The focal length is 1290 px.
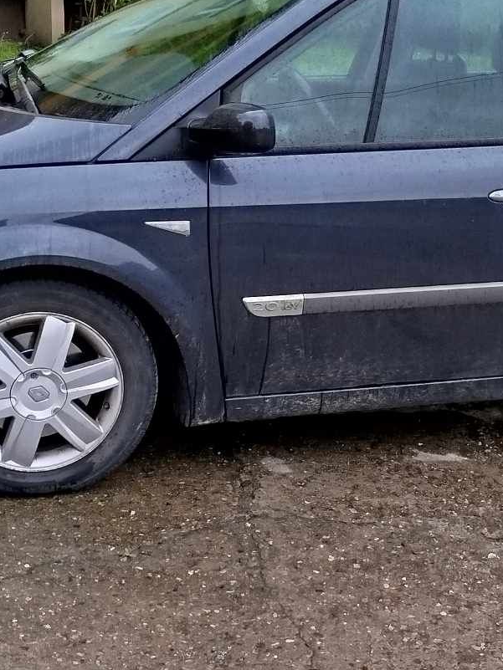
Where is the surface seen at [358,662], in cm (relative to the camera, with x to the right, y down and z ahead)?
(26, 80, 317)

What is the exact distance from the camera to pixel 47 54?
4841mm

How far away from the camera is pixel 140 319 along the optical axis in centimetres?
391

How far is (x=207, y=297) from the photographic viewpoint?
3866mm

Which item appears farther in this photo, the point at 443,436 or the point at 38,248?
the point at 443,436

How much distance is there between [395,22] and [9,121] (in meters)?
1.23

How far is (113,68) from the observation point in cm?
431

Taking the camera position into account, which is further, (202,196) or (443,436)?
(443,436)

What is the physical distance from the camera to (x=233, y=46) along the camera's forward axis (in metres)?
3.96

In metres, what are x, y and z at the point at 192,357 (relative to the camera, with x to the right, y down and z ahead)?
(-0.18, 0.07, 3.92)

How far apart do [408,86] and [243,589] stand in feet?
5.38

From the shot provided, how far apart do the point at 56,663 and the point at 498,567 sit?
1.28 m

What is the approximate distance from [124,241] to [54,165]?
30 centimetres

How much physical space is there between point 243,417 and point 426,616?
95 cm

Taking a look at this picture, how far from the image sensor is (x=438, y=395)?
4194mm

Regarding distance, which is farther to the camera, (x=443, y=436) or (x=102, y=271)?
(x=443, y=436)

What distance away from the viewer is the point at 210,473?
4.17 m

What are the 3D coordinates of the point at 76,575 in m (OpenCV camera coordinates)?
(-0.47, 0.64, 3.52)

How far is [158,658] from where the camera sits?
3.15 meters

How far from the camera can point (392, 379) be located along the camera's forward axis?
411 centimetres

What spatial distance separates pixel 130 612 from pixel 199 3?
2.20 metres
